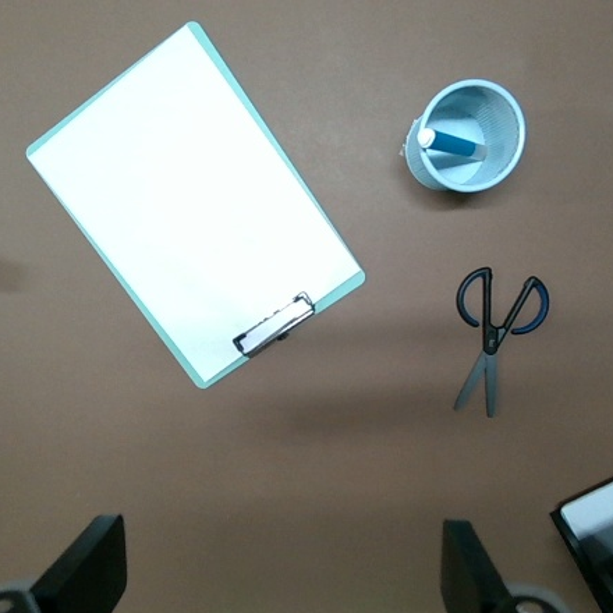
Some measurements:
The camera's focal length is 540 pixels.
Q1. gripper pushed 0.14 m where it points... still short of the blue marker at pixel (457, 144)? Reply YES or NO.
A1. YES

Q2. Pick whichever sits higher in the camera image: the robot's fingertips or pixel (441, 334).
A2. pixel (441, 334)

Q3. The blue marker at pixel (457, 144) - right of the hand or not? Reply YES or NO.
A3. YES

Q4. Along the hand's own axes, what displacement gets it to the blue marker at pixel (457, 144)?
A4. 0.133 m to the right / 0.193 m up / 0.337 m forward

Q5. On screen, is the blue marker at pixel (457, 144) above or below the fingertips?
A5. above

